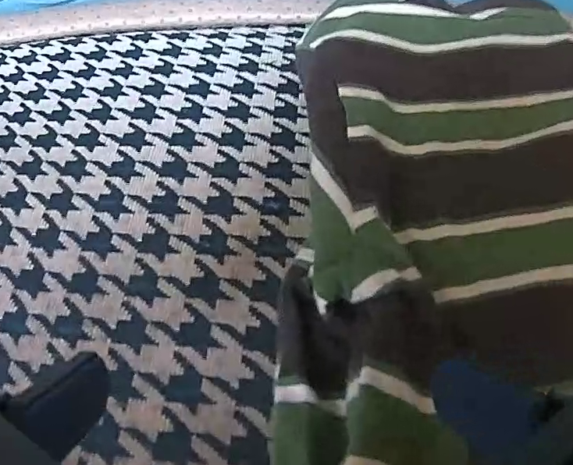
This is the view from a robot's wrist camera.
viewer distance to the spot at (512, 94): 274 millimeters
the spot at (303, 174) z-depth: 264 millimeters
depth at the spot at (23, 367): 196 millimeters
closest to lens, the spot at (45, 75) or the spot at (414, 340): The spot at (414, 340)
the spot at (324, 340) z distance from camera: 197 millimeters
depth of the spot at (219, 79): 317 millimeters
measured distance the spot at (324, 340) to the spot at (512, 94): 166 millimeters
